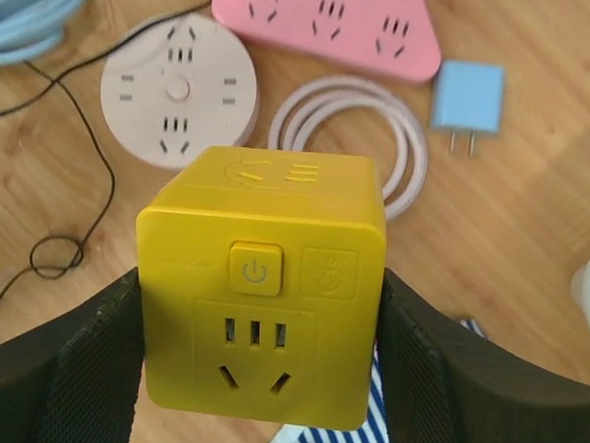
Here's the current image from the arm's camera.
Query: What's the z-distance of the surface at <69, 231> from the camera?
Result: About 363 millimeters
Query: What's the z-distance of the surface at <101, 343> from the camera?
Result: About 105 millimeters
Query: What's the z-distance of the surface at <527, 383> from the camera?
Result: About 72 millimeters
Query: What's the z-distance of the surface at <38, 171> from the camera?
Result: About 365 millimeters
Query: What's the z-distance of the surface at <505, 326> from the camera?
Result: About 360 millimeters
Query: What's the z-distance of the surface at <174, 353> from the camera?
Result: About 131 millimeters
